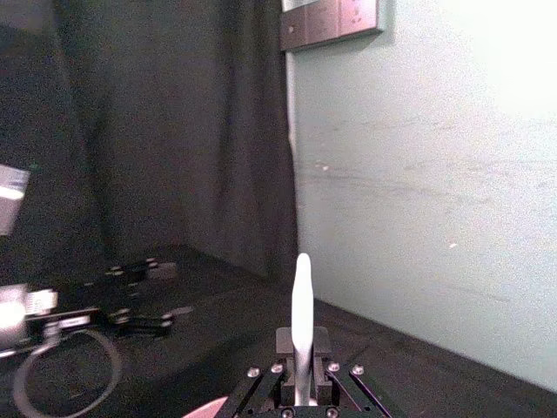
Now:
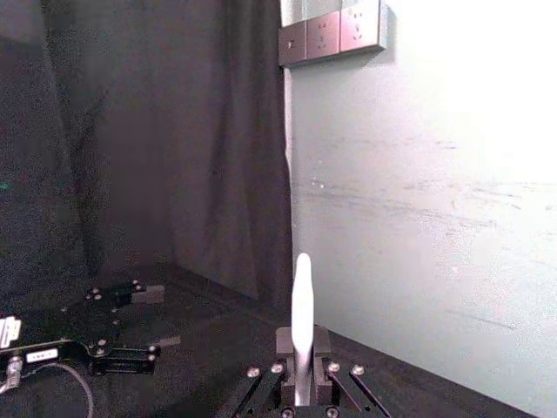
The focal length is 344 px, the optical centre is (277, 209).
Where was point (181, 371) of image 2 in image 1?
[193, 339]
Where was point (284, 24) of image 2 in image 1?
[285, 9]
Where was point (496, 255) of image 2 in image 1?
[492, 231]
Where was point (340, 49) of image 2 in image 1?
[340, 33]
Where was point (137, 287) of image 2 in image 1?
[153, 264]
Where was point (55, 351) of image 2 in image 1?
[85, 318]
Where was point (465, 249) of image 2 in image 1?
[462, 226]
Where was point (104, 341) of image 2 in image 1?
[125, 310]
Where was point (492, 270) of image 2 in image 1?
[488, 246]
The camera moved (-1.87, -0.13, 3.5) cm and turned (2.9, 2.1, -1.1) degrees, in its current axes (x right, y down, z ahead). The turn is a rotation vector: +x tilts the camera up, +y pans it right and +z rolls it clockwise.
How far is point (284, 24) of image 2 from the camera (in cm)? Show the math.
Same point in image 1: (285, 9)
Lens distortion: small
With the camera's turn undone = (285, 9) rotated by (-2.9, -2.1, 1.1) degrees = (276, 32)
Shift in x = 276 - 284 = -8 px, too small to triangulate
Depth ≈ 82.8 cm
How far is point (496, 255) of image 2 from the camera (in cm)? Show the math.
Same point in image 1: (492, 231)
Lens distortion: small
With the camera's turn undone = (492, 231) rotated by (-2.9, -2.1, 1.1) degrees = (475, 252)
Shift in x = 475 - 496 = -21 px
Pixels from centre = 475 - 277 = 198 px
Depth = (focal length * move right - pixels from centre * move ahead) / shift = (344 * (-1.87) - 198 * 3.5) / (-21) = (-643.28 - 693) / (-21) = -1336.28 / (-21) = 63.6 cm
